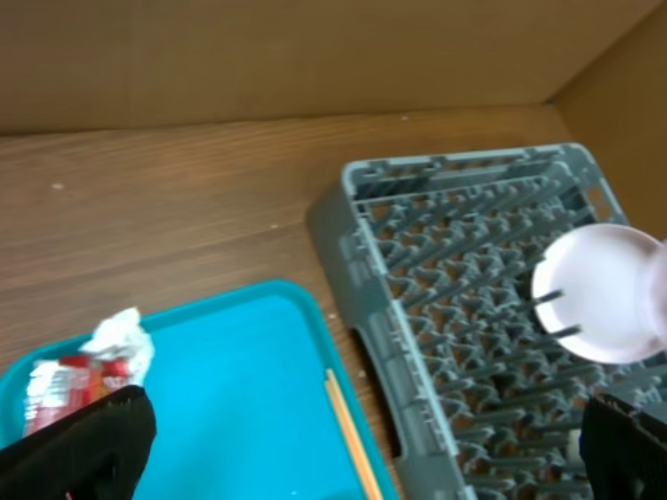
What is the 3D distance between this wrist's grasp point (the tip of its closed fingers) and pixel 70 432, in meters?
0.053

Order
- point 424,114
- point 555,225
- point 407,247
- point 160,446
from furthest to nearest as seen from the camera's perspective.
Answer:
point 424,114
point 555,225
point 407,247
point 160,446

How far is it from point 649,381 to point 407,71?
1.954ft

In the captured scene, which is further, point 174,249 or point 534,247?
point 534,247

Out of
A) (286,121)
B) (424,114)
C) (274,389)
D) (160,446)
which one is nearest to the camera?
(160,446)

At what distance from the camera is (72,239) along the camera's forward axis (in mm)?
473

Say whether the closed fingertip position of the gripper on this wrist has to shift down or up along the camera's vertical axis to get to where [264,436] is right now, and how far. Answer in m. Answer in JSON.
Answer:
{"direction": "down", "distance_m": 0.155}

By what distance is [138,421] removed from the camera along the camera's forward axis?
0.094 m

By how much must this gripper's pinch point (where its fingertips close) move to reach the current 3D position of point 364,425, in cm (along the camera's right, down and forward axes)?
(2.8, 15.9, 39.8)

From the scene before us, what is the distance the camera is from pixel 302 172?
2.026 feet

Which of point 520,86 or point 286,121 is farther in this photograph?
point 520,86

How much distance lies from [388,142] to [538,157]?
0.245 metres

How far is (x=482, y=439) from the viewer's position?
0.547 m

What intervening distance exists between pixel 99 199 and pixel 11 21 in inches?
6.91

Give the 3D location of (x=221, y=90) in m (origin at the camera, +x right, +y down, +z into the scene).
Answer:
(-0.131, -0.188, 0.543)

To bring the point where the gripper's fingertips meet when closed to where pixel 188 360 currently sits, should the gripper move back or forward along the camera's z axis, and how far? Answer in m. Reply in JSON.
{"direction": "forward", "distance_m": 0.368}

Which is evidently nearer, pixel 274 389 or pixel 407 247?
pixel 274 389

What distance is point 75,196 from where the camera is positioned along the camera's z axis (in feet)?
1.611

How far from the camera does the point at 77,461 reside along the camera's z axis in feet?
0.246

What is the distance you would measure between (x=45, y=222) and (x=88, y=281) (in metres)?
0.074

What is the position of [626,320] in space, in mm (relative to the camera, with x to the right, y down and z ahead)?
(391, 94, 571)

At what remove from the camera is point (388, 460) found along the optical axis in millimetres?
501

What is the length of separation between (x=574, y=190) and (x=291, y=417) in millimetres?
611

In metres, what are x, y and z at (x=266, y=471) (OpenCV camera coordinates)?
(-0.066, 0.219, 0.449)

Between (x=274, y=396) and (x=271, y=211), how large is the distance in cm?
22.3

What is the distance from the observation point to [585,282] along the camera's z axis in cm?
60.0

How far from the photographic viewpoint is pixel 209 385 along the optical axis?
0.462m
